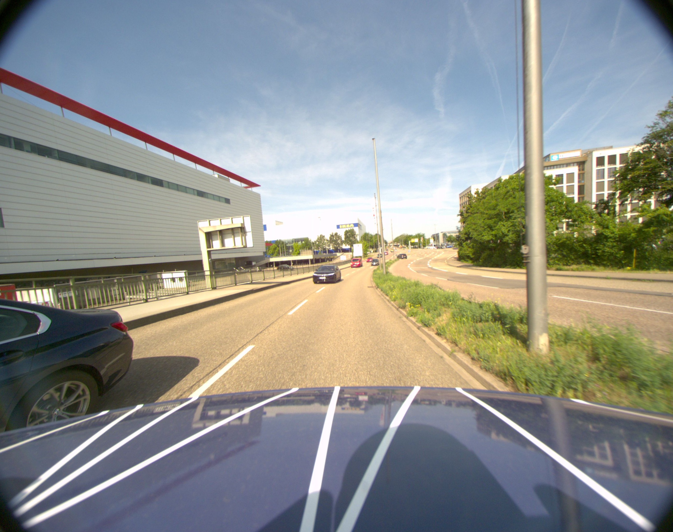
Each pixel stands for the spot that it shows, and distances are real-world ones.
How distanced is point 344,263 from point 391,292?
48.8m

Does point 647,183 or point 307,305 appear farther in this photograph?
point 647,183

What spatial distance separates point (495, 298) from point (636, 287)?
284 inches

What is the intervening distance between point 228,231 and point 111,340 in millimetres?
13734

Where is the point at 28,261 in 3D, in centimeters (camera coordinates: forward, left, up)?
(3104, 4063, 88)

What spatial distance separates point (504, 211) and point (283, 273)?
26242 millimetres

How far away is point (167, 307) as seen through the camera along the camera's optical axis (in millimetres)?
9018

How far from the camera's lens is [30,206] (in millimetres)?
31521

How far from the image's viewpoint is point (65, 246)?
1362 inches

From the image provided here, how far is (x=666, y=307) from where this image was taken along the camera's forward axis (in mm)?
6409

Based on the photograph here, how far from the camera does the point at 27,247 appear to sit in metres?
31.1

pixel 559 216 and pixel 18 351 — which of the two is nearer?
pixel 18 351

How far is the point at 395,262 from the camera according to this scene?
57.5m

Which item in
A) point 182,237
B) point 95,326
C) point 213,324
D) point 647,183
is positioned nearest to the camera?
point 95,326

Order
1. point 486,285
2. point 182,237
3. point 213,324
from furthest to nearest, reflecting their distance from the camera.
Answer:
point 182,237 > point 486,285 > point 213,324

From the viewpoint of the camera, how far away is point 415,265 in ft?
148

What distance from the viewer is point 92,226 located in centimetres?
3790

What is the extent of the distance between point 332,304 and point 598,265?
69.9ft

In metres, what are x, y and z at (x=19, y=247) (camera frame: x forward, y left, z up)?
(30.45, 40.95, 2.72)

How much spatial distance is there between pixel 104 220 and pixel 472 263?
64097 millimetres

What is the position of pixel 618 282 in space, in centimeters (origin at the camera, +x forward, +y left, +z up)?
(1229, -1461, -72)

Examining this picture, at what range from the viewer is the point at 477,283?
48.6 feet

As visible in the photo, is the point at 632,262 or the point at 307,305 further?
the point at 632,262
